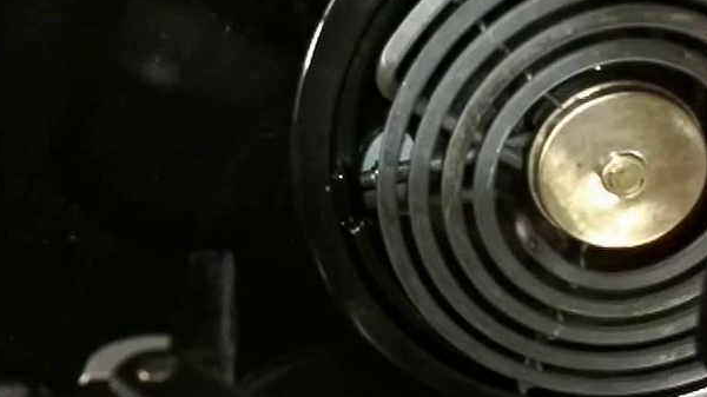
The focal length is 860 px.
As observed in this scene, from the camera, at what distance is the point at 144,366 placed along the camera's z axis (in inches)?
4.50

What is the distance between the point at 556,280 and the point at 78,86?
0.199 m

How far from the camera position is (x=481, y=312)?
345mm

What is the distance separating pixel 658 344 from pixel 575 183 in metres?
0.078

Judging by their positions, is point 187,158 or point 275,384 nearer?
point 187,158

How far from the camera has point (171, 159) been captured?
0.331m

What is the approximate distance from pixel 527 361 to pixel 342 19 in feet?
0.515

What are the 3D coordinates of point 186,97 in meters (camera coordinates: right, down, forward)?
(-0.063, -0.038, 0.322)

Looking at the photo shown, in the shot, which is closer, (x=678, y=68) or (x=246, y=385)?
(x=678, y=68)

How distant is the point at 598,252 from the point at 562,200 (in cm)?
2.6

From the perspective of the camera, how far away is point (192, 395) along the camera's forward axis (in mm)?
110

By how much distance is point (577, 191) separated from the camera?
331 millimetres

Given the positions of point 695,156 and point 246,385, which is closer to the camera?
point 695,156

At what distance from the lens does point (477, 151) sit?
1.069 ft

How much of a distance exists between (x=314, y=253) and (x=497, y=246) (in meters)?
0.071

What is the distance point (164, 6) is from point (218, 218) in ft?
0.276

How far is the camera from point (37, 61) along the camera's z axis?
0.317 meters

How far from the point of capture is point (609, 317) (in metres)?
0.346

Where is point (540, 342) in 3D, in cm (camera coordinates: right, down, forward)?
(7.5, 5.8, 35.1)

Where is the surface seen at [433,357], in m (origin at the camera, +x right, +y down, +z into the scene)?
(0.033, 0.066, 0.359)

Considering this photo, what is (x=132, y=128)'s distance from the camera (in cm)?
32.6
